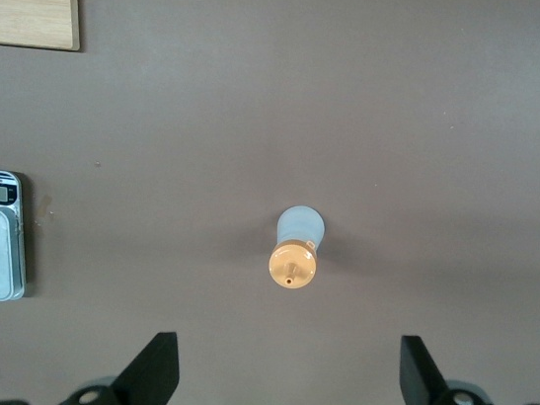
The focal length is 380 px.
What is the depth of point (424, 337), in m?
0.62
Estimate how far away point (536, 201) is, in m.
0.57
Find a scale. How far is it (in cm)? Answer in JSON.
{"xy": [11, 207], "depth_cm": 55.9}
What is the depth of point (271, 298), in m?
0.61
